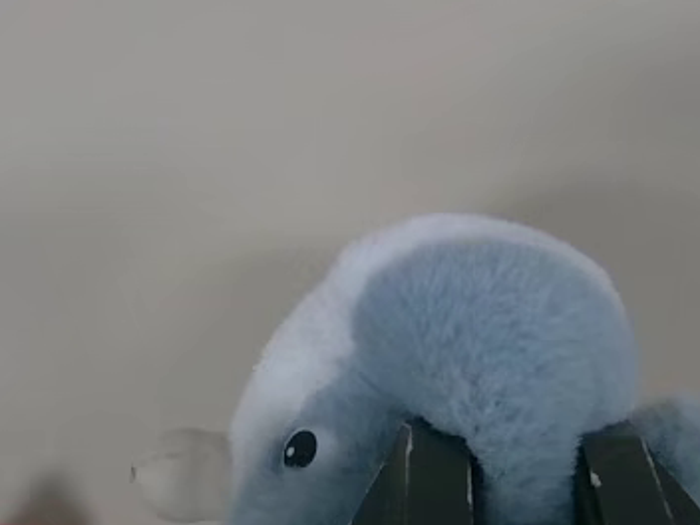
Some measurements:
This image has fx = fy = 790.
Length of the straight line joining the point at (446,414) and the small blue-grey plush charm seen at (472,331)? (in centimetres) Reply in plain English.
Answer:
Estimated: 1.0 cm.
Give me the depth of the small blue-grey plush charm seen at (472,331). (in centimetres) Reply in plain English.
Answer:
Looks like 8.5 cm.
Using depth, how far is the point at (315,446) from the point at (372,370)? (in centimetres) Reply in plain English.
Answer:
Around 1.1 cm.
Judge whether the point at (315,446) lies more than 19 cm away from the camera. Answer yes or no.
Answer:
no
